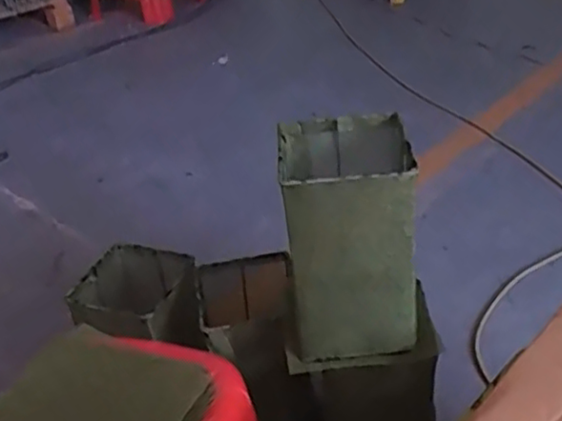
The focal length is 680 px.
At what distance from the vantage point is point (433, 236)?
1.411 m

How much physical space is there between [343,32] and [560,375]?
213.9 cm

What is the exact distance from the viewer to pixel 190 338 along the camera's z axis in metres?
0.893

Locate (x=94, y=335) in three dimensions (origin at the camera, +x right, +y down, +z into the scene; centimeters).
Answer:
(-21.1, 14.2, 76.9)

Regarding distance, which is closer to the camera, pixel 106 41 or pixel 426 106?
pixel 426 106

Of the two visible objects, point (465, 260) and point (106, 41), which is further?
point (106, 41)

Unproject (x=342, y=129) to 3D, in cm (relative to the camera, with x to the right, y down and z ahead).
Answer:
(7.1, -9.5, 78.5)

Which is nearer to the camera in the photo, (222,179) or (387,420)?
(387,420)

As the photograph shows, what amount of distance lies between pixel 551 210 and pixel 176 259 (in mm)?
845

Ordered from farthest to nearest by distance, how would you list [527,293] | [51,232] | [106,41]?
1. [106,41]
2. [51,232]
3. [527,293]

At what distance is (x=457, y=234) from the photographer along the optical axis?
1.422 meters

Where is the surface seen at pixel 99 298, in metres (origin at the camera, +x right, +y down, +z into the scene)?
(-0.277, 0.135, 1.037)

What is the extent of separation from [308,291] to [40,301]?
80.6 centimetres

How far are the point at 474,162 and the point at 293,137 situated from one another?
0.968 metres

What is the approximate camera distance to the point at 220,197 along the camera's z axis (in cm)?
168.1

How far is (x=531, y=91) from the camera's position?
2.028 metres

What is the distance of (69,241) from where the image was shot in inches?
60.61

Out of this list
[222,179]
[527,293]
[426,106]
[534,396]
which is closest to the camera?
[534,396]

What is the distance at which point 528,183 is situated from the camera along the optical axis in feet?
5.072

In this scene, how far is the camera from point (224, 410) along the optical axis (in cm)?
70.8

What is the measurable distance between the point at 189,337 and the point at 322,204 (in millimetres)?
309

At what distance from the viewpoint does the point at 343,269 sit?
0.754 meters

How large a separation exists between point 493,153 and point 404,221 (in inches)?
42.16
